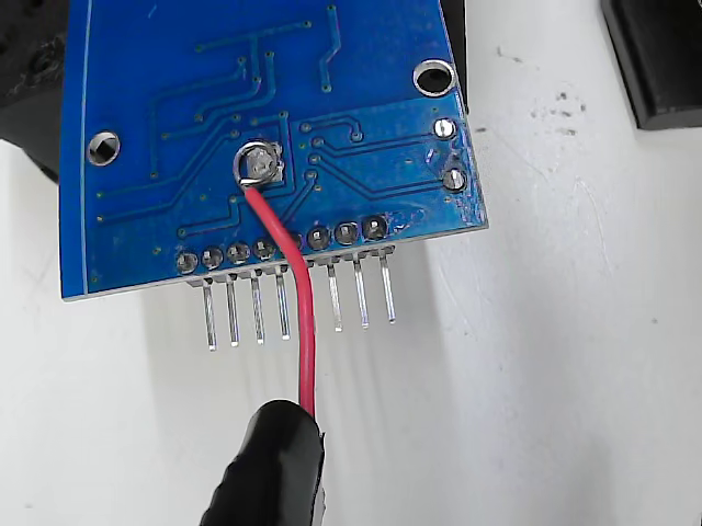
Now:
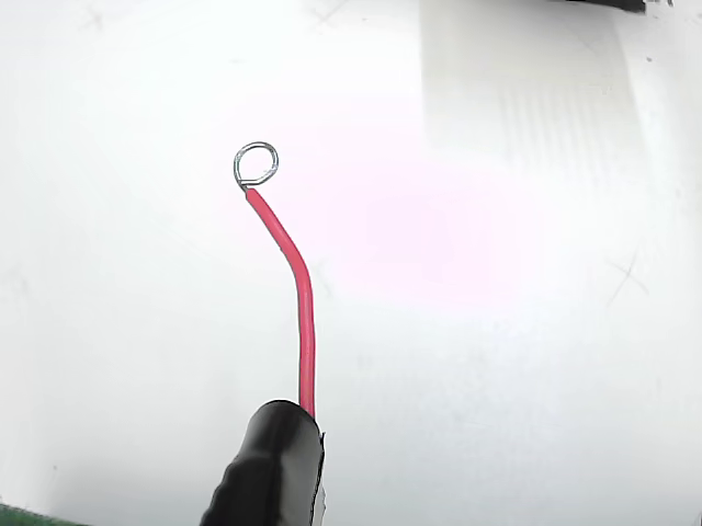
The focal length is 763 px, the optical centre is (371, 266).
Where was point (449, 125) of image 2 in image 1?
[183, 426]
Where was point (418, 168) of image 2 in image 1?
[159, 494]
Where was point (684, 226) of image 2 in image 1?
[512, 509]
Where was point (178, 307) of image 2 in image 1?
out of view
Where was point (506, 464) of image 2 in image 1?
out of view
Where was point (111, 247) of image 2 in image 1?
out of view
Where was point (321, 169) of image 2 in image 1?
[69, 504]
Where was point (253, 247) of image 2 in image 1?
out of view
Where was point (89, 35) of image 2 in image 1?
out of view
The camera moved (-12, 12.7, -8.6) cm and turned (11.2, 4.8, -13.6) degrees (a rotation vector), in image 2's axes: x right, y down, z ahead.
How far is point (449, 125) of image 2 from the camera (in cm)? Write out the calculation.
In image 1: (183, 426)
Lens distortion: too large to triangulate
Depth ≈ 28.8 cm
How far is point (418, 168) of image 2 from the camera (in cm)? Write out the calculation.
In image 1: (159, 494)
Lens distortion: too large to triangulate
Depth ≈ 27.9 cm
